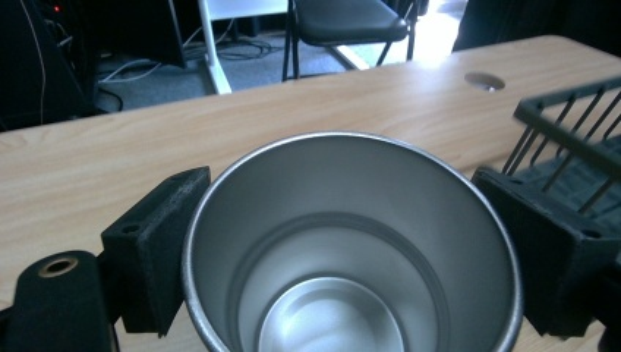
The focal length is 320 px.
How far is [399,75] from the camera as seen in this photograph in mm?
410

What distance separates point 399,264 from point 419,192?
25 millimetres

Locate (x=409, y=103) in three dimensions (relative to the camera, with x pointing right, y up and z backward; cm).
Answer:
(11.2, 8.3, -36.1)

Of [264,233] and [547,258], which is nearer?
[547,258]

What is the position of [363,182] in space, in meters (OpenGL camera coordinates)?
(0.016, -0.002, -0.098)

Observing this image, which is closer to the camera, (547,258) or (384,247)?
(547,258)

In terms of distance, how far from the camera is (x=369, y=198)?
9.9 cm

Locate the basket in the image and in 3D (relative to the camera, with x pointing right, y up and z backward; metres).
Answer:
[579, 147], at (0.124, 0.013, -0.145)

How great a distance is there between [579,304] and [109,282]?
0.316ft

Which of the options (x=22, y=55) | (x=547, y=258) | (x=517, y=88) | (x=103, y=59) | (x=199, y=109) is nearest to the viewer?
(x=547, y=258)

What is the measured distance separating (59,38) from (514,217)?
5.687 ft

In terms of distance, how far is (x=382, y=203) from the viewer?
0.098m

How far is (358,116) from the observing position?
13.31 inches

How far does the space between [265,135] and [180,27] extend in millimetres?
1738

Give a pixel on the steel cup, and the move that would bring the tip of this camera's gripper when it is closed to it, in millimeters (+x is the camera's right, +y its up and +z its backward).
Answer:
(352, 242), offset (4, -14, 8)

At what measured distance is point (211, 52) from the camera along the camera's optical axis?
1641 millimetres

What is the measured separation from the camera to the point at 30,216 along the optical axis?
233 millimetres

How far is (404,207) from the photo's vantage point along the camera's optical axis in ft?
0.313

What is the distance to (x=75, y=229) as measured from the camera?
22.5 cm
